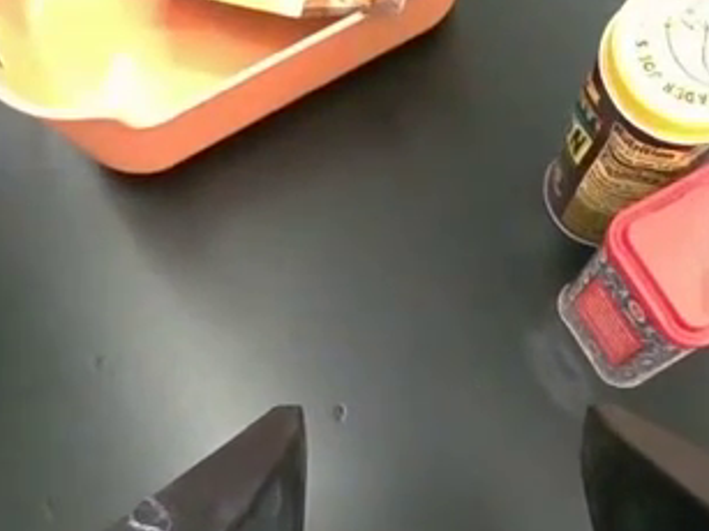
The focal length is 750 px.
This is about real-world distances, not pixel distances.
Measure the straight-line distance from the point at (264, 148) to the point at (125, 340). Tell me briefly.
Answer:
Around 10.0cm.
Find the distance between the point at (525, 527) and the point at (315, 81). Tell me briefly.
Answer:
19.7cm
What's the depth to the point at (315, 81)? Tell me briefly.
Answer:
It's about 31.8cm away.
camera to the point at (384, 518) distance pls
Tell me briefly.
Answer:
Maybe 27.8cm.
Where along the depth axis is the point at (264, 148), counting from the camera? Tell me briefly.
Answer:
Roughly 33.1cm.
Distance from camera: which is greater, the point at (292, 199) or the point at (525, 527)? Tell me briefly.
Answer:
It would be the point at (292, 199).
